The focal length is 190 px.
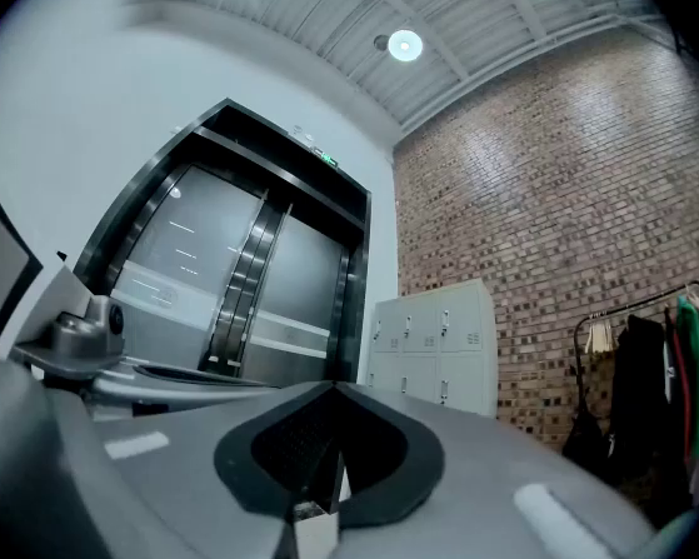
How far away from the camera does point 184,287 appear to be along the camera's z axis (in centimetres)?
94.5

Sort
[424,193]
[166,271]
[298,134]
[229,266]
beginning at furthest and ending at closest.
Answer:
[424,193] → [298,134] → [229,266] → [166,271]

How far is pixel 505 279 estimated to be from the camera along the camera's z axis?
4.222ft

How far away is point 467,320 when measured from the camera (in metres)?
1.056

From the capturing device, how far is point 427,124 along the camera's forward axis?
2.921 metres

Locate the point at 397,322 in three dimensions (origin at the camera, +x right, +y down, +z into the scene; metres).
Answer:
(0.381, 0.337, 1.461)

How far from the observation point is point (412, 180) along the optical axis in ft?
8.774

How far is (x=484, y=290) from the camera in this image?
1.158 m

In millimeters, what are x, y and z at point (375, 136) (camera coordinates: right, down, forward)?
(539, -2833, 3277)

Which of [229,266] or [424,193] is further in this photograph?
[424,193]

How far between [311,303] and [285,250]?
1.650 feet

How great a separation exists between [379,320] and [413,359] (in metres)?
0.469

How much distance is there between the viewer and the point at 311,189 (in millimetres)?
1643

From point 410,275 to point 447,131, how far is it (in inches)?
98.13

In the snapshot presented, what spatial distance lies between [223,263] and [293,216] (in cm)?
79.8

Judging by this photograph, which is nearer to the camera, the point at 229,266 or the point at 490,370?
the point at 490,370

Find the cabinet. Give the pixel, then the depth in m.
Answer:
(435, 343), 1.152 m

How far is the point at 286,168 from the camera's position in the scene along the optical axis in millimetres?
1709
